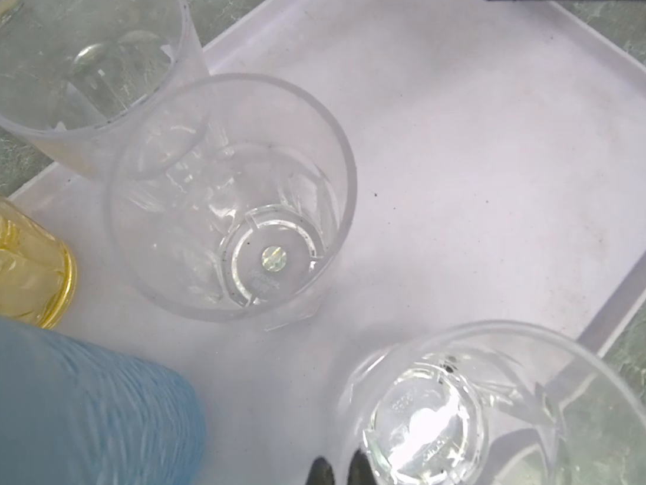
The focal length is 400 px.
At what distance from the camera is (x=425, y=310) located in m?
0.204

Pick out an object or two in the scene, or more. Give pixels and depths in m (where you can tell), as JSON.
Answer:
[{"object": "short clear faceted tumbler", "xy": [514, 441]}, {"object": "flat pale lavender plastic tray", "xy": [485, 134], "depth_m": 0.234}]

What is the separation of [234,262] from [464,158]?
14.3 cm

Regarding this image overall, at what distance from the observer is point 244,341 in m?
0.206

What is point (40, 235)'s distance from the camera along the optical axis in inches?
7.88

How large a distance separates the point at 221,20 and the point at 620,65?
0.844 feet

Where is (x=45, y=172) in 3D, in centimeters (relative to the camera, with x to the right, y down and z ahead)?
(-16.3, -3.8, 24.4)

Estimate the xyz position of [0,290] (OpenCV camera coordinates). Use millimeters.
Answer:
(-132, 19, 170)

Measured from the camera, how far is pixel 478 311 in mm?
202

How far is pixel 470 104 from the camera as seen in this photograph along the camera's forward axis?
0.240 meters

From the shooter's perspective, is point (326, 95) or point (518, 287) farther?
point (326, 95)

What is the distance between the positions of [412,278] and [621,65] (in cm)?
18.1

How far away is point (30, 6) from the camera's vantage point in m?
0.171

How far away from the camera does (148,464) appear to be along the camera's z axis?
0.125 meters

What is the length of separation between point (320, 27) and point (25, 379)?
24.9 centimetres

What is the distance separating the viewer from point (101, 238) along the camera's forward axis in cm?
22.9

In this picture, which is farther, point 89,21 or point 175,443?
point 89,21

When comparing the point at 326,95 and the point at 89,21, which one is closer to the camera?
the point at 89,21
